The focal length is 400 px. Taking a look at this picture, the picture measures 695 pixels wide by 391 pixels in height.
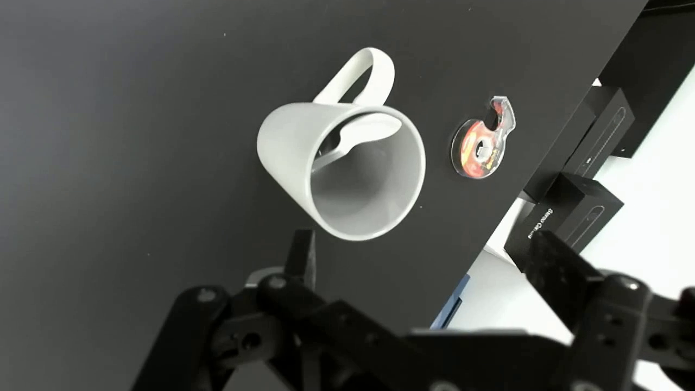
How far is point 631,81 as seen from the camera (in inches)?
38.02

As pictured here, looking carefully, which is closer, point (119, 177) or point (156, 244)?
point (119, 177)

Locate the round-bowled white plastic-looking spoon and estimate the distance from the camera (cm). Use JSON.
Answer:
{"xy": [362, 132], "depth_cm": 24.0}

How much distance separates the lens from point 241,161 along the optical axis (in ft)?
1.090

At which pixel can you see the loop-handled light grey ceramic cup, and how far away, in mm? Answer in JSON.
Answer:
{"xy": [287, 152], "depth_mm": 249}

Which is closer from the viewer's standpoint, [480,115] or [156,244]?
[156,244]

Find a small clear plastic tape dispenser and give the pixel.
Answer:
[482,140]

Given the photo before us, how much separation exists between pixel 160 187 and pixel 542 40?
43.1 centimetres

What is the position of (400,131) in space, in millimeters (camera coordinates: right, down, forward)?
(32, -42, 252)

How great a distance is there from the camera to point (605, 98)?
2.548ft

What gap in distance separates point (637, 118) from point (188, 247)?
1009mm

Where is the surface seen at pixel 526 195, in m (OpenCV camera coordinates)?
(0.333, -0.004, 0.747)

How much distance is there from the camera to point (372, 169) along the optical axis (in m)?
0.304

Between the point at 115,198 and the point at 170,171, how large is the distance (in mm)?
43

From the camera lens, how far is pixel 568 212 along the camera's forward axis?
720mm

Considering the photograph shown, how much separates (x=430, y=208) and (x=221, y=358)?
0.365 m

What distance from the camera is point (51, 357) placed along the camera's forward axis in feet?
1.009

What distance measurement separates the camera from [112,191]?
0.963 feet

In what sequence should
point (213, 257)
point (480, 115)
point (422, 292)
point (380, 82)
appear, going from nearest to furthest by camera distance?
point (380, 82)
point (213, 257)
point (480, 115)
point (422, 292)

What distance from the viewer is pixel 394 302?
0.467 metres
